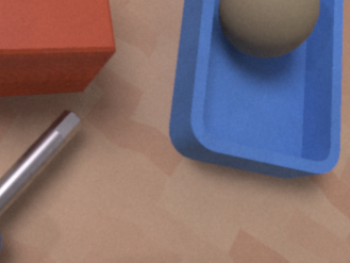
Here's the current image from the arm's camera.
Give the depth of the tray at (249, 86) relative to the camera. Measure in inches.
about 8.8 inches

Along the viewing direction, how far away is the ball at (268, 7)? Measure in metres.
about 0.188 metres

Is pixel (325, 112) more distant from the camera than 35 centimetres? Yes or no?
no

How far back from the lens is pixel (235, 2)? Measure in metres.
about 0.194 metres

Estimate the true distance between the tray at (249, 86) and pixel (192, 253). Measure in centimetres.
about 8.2 centimetres

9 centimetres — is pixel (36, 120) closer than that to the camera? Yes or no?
no

